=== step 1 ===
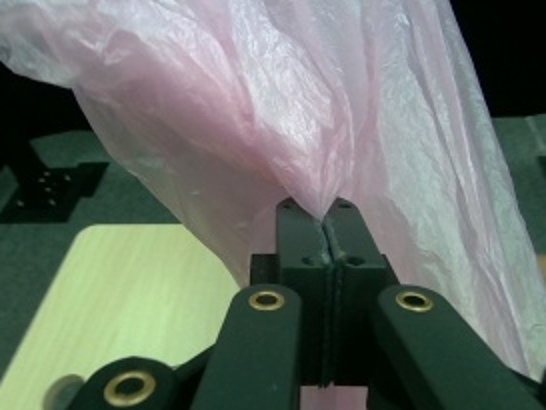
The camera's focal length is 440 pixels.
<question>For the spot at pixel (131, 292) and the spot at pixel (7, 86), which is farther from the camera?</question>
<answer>the spot at pixel (7, 86)</answer>
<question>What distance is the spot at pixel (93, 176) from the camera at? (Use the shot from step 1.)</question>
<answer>about 70.1 inches</answer>
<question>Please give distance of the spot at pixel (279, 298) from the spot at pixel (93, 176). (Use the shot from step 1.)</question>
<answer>about 73.4 inches</answer>
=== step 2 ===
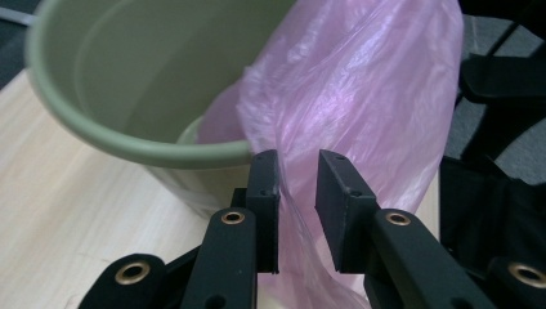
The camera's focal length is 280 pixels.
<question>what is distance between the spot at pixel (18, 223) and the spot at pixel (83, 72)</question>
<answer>about 8.9 inches</answer>
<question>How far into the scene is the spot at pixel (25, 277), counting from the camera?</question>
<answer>about 10.8 inches</answer>
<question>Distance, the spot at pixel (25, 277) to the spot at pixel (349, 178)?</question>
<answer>about 13.7 inches</answer>
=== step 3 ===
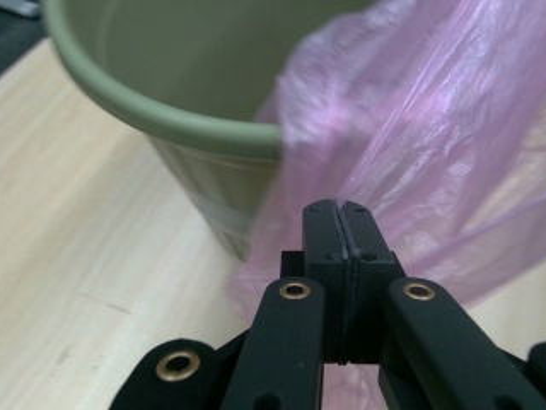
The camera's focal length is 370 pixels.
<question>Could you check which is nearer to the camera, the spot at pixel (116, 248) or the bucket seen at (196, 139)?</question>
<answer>the bucket seen at (196, 139)</answer>
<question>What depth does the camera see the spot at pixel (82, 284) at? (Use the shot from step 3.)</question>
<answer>about 12.1 inches</answer>
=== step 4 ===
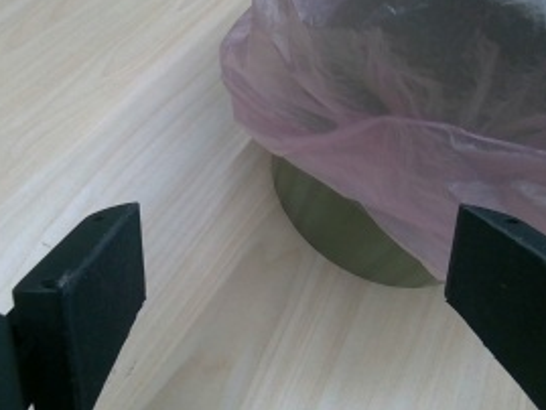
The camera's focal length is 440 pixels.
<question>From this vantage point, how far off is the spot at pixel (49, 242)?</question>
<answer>about 9.6 inches</answer>
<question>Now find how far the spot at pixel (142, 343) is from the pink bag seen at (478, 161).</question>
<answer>about 7.2 inches</answer>
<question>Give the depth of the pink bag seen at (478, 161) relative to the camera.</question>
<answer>about 5.2 inches</answer>
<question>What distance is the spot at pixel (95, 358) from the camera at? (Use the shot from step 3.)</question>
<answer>about 10.9 inches</answer>
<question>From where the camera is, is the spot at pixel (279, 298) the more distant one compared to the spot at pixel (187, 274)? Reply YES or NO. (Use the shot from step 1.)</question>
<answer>NO</answer>
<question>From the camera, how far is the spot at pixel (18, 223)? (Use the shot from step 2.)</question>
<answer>about 11.9 inches</answer>
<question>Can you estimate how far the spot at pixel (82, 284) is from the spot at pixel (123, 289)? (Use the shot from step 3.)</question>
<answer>about 1.3 inches</answer>
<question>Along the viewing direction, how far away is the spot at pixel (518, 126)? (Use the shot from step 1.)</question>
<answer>about 66.2 inches</answer>
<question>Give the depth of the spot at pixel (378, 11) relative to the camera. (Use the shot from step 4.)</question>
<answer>about 4.9 inches</answer>
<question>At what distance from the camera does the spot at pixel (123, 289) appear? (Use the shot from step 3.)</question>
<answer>about 11.9 inches</answer>
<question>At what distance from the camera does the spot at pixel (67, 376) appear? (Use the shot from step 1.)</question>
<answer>about 19.4 inches</answer>
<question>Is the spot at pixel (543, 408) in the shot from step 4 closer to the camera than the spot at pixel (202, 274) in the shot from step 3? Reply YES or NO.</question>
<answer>YES</answer>
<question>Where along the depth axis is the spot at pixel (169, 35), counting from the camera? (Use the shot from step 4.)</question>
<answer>about 13.8 inches</answer>
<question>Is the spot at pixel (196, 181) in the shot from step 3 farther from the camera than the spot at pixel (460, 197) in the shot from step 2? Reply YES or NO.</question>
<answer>NO</answer>
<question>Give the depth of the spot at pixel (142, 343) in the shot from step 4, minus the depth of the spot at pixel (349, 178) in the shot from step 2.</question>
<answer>5.6 inches</answer>
